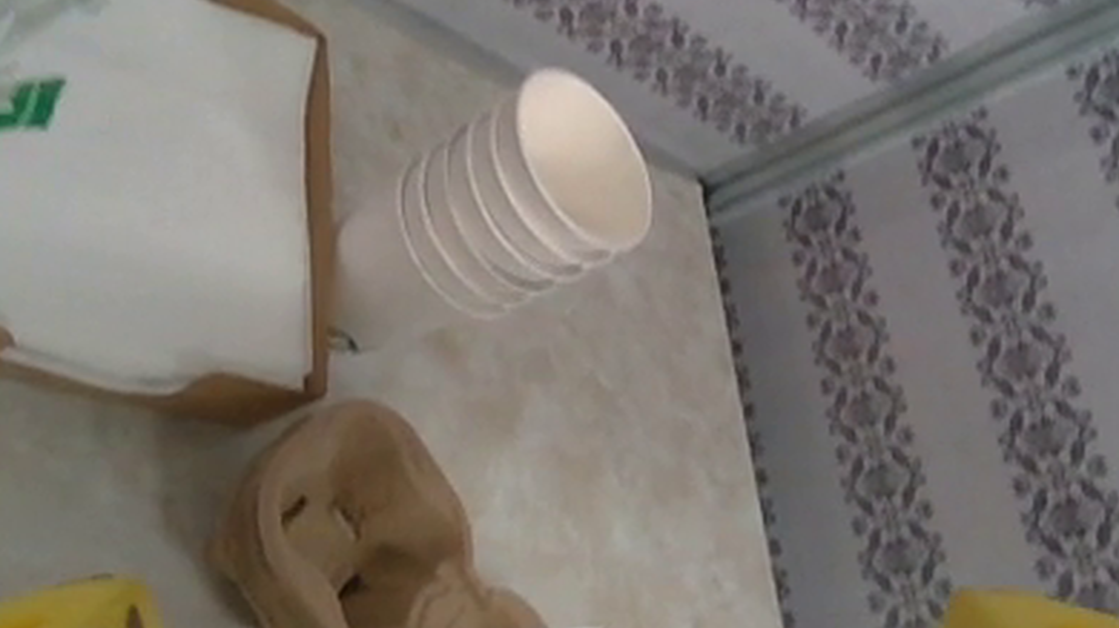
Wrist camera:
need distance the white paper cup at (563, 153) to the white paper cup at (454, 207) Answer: 6.1 cm.
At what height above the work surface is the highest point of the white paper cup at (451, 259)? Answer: 13.5 cm.
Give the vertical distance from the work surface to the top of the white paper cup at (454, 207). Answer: 15.4 cm.
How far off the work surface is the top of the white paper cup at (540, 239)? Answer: 18.1 cm.
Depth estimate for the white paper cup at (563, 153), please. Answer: 52.3 cm.
